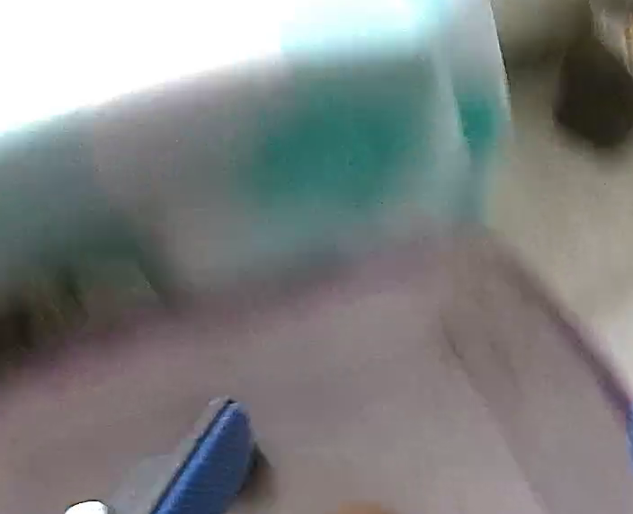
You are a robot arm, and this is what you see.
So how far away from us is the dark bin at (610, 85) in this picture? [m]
Looks like 0.860 m.
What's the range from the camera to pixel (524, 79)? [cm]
Roughly 113.3 cm from the viewpoint.
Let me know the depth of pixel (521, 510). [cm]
Maybe 28.7 cm.
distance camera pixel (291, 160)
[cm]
Pixel (291, 160) sits about 17.7 cm away.
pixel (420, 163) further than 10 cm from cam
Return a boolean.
True
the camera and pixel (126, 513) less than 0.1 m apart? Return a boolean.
True
